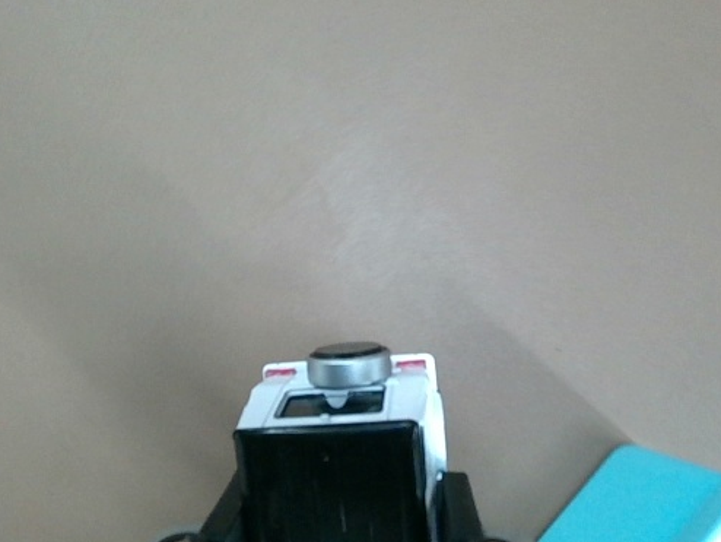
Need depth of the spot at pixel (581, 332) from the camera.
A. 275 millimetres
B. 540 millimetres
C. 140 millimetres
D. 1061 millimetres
A. 275 millimetres

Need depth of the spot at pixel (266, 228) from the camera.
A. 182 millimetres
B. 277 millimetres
B. 277 millimetres

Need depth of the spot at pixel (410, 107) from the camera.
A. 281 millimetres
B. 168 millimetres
A. 281 millimetres

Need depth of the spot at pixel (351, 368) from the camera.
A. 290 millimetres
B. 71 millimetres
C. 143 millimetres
C. 143 millimetres

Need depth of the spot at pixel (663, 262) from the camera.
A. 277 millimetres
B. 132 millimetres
A. 277 millimetres

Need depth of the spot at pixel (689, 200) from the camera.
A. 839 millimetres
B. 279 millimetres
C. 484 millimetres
B. 279 millimetres

